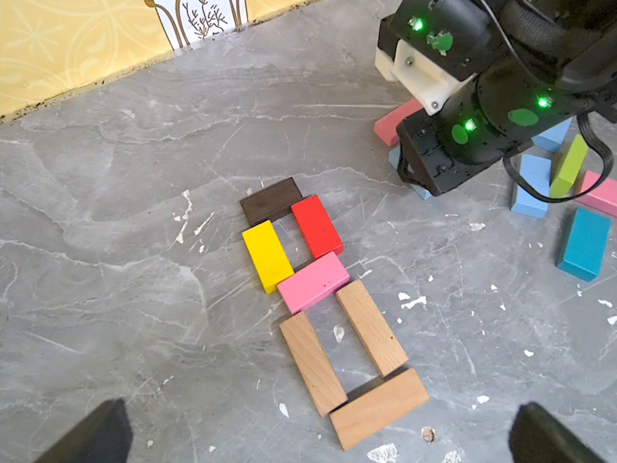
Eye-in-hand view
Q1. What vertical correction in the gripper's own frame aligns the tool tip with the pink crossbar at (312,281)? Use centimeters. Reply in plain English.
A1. The up/down offset of the pink crossbar at (312,281) from the tool axis, in the gripper frame, is 13cm down.

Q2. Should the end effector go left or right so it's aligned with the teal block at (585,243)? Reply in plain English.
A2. Measured against the claw, the teal block at (585,243) lies right.

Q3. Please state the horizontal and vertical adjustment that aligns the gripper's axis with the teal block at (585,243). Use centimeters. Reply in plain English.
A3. The alignment correction needed for the teal block at (585,243) in the gripper's own frame is 24cm to the right and 10cm down.

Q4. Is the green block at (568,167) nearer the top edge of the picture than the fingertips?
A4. Yes.

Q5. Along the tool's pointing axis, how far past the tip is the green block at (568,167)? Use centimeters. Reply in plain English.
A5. Along the gripper's pointing direction, the green block at (568,167) lies ahead of the fingertips by 29cm.

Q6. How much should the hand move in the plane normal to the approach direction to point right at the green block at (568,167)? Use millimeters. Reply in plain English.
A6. The alignment correction needed for the green block at (568,167) in gripper coordinates is 243mm to the right and 56mm down.

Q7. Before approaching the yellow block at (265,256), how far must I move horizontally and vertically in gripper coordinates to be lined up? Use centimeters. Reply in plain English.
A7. To center the yellow block at (265,256) on the tool axis, the gripper moves 4cm to the left and 12cm down.

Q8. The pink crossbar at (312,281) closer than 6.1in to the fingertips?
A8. No.

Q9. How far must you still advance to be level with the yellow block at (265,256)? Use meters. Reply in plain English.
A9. The along-axis distance from the fingertips to the yellow block at (265,256) works out to 0.24m.

